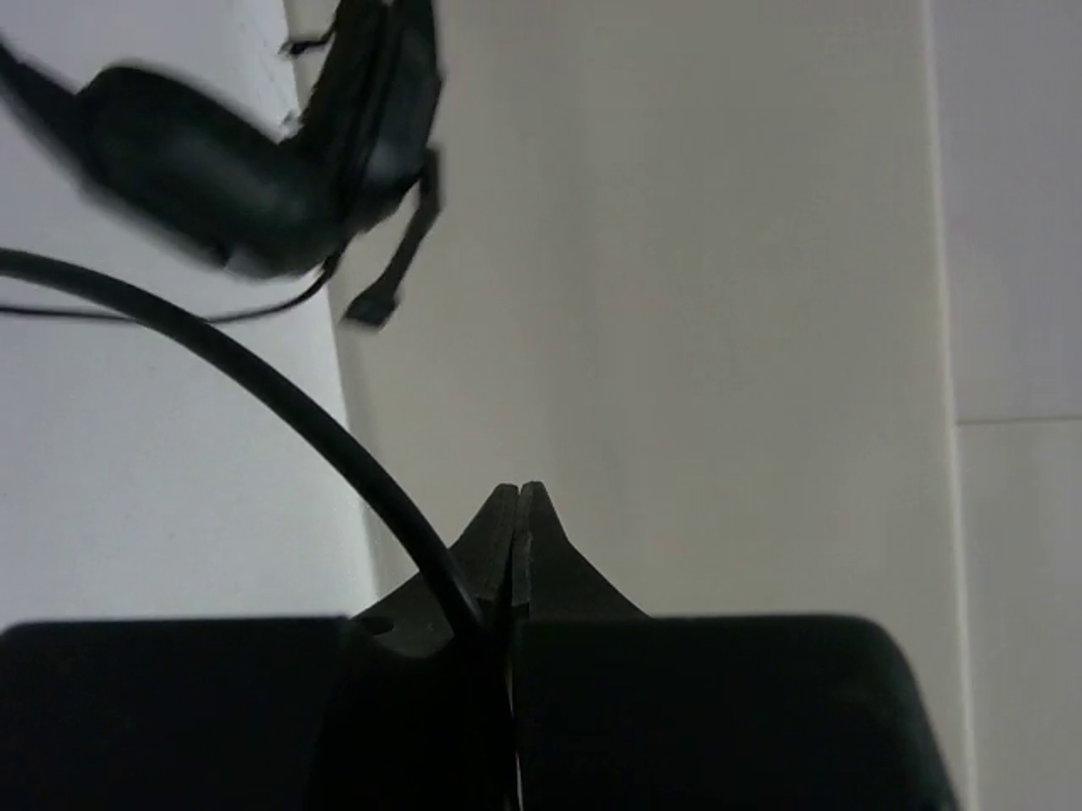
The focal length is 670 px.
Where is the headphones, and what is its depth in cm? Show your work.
Pixel: (261, 206)
Edge pixels: (63, 163), (438, 163)
Size in the image = 438 − 63 = 375 px
Actual size ≈ 12.4 cm
Depth = focal length × actual size ÷ size in the image = 670 × 12.4 ÷ 375 = 22.2 cm
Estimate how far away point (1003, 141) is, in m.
0.452
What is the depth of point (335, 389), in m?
0.678
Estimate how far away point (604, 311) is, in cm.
57.4
